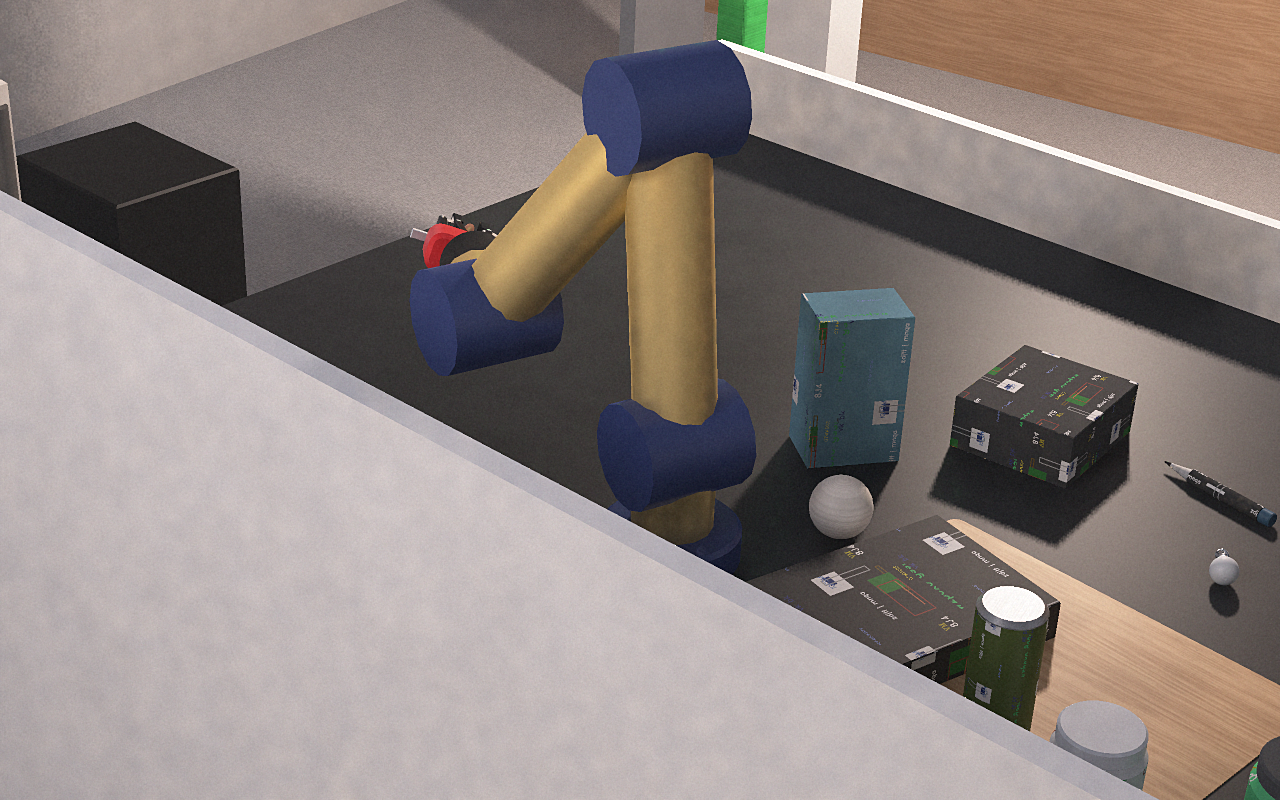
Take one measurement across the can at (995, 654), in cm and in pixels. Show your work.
True span ≈ 5.2 cm
Opposite edges: (969, 650), (1041, 662)
Span in the image = √((1041 − 969)² + (662 − 650)²) = 73 px
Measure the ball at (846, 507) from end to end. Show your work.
True span ≈ 5.6 cm
Opposite edges: (809, 507), (873, 507)
Span in the image = 873 − 809 = 64 px
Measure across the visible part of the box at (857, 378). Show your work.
True span ≈ 10.6 cm
Opposite edges: (794, 373), (907, 382)
Span in the image = √((907 − 794)² + (382 − 373)²) = 113 px
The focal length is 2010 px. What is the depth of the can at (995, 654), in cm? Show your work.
Depth = focal length × true span / span in the image = 2010 × 5.2 / 73 = 143.2 cm
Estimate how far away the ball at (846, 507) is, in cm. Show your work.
Depth = focal length × true span / span in the image = 2010 × 5.6 / 64 = 175.9 cm
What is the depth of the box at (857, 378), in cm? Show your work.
Depth = focal length × true span / span in the image = 2010 × 10.6 / 113 = 188.5 cm
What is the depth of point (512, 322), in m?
1.685
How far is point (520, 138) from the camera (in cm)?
465.7
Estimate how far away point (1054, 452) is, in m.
1.863
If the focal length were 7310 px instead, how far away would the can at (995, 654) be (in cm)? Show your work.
Depth = focal length × true span / span in the image = 7310 × 5.2 / 73 = 520.7 cm
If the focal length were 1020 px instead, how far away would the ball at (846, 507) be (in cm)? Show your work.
Depth = focal length × true span / span in the image = 1020 × 5.6 / 64 = 89.2 cm
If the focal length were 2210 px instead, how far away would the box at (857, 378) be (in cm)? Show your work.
Depth = focal length × true span / span in the image = 2210 × 10.6 / 113 = 207.3 cm
